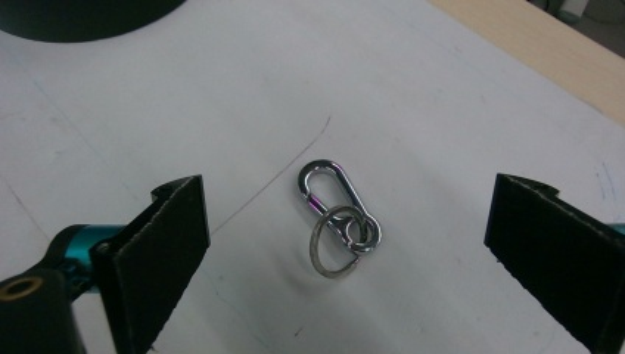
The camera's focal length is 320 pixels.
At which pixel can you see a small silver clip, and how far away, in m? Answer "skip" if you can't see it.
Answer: (332, 193), 0.148m
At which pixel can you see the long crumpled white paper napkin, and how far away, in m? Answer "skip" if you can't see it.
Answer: skip
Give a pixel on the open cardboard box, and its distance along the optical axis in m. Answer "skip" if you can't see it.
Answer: skip
